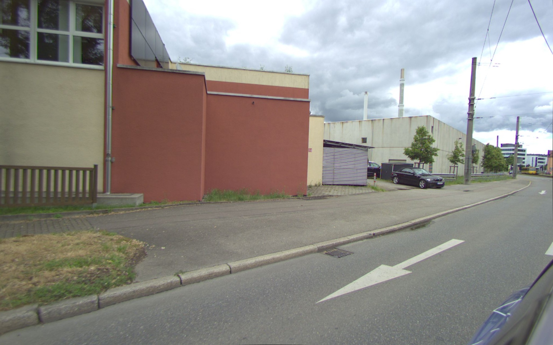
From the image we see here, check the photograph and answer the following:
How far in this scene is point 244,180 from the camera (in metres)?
11.7

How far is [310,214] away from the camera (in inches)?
318

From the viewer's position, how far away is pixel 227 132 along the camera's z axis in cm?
1156

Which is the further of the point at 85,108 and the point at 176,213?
the point at 85,108

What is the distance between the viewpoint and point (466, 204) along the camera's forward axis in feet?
40.2

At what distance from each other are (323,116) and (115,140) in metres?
10.8

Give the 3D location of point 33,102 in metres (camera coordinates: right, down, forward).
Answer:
(-6.76, -1.80, 8.07)

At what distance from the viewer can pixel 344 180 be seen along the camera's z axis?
16.5 m

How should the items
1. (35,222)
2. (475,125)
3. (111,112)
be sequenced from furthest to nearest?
1. (475,125)
2. (111,112)
3. (35,222)

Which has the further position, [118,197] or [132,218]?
[118,197]

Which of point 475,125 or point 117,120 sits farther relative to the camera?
point 475,125

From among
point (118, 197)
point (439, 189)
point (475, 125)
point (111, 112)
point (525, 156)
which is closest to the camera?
point (118, 197)

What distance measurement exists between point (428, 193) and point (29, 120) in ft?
56.5

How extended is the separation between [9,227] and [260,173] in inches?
311

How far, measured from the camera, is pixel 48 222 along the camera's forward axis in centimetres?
596

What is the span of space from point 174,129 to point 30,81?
4.06 meters

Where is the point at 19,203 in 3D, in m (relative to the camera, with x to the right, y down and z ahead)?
(-5.69, 0.73, 6.42)

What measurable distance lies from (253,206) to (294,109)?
5015 millimetres

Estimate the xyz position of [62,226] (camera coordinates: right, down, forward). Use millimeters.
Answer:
(-4182, 1100, 5679)

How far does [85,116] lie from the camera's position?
8.33 m

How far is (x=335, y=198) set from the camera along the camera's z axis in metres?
11.9

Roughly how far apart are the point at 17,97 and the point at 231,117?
6.52 metres

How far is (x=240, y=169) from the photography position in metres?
11.7
